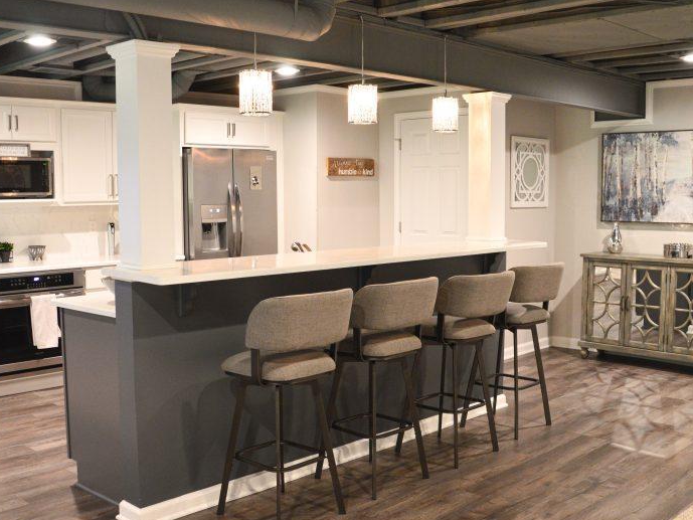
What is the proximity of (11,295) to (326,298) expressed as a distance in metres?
3.20

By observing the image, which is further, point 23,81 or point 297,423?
point 23,81

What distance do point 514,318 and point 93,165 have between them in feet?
11.7

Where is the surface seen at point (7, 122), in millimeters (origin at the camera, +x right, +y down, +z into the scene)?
(-2520, -1025, 5821)

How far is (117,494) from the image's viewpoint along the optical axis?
3.76 m

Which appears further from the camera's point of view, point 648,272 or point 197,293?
point 648,272

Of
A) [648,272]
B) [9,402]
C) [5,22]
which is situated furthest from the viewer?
[648,272]

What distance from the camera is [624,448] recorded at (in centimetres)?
474

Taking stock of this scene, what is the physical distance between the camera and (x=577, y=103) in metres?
6.32

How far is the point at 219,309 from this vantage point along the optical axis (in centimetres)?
384

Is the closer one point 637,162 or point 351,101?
point 351,101

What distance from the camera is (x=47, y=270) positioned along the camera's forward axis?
5.81 m

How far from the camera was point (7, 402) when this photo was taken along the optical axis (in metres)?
5.56

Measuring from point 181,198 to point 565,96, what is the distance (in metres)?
3.18

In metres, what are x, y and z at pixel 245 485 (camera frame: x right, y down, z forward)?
(-0.50, 1.13, 3.94)

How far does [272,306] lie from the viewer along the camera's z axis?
3298 mm

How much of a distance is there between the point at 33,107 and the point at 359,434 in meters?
3.62

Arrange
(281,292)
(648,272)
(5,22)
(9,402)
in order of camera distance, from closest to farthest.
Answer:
(5,22), (281,292), (9,402), (648,272)

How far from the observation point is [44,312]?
5.76 m

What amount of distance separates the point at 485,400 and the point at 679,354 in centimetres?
286

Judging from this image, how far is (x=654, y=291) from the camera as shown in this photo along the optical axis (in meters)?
6.81

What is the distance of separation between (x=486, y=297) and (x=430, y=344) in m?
0.41

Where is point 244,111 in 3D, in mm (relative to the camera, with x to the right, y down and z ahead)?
(-491, -718, 3834)
